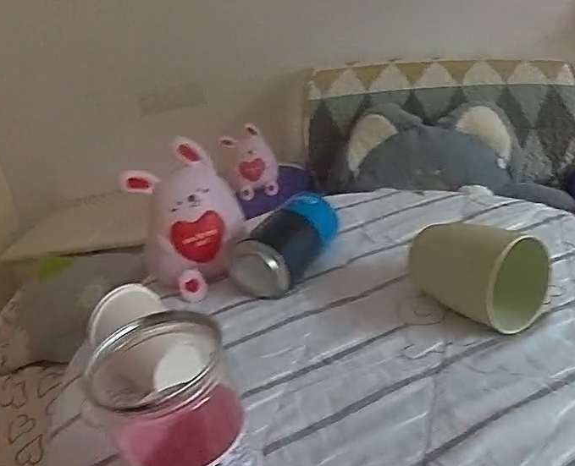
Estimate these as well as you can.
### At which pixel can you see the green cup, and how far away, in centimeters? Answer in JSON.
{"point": [485, 275], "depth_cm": 35.1}

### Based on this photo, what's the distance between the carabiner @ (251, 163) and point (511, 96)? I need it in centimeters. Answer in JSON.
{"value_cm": null}

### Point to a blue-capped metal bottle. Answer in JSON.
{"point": [286, 241]}

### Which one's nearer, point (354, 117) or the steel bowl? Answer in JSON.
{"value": null}

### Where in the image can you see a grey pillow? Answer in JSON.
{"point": [439, 148]}

